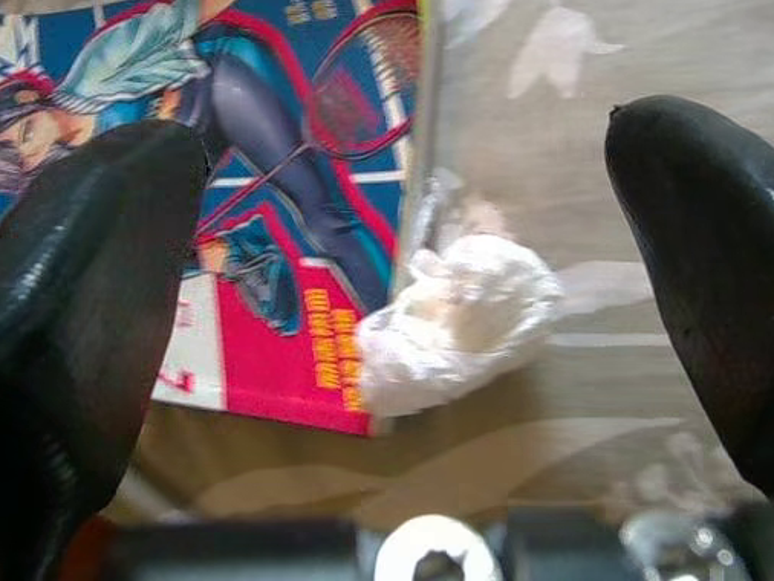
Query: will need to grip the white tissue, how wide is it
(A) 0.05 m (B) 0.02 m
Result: A
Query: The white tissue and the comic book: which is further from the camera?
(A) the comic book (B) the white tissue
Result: A
